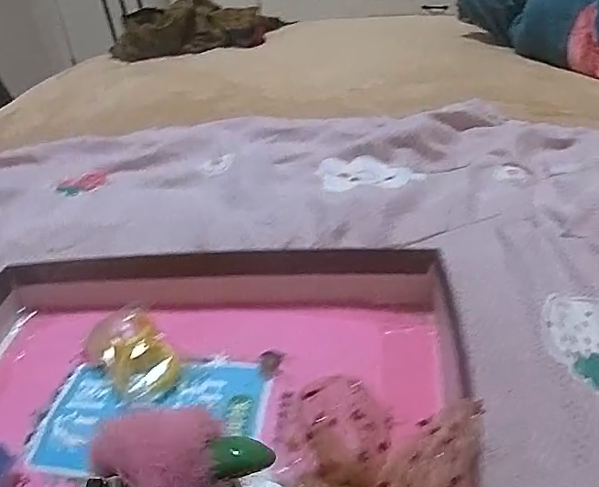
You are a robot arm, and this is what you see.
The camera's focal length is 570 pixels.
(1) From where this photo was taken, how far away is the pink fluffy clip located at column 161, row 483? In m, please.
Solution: 0.10 m
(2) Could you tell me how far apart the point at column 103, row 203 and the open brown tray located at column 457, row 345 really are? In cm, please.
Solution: 37 cm
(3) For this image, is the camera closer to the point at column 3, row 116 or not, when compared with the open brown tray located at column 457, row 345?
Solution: Nope
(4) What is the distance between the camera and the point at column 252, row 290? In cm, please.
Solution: 36 cm
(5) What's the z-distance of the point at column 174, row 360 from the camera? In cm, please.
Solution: 30 cm
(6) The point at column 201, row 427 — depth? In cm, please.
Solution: 12 cm
